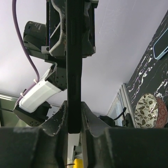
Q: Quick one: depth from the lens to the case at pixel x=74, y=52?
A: 11.0 cm or so.
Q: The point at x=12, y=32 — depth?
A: Estimated at 64.2 cm.
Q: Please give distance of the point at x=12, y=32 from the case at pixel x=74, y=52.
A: It comes to 66.8 cm.
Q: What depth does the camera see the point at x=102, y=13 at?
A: Close to 57.8 cm.
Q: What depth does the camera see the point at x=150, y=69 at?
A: That's 53.9 cm.
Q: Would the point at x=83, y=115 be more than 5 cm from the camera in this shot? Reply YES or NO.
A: YES
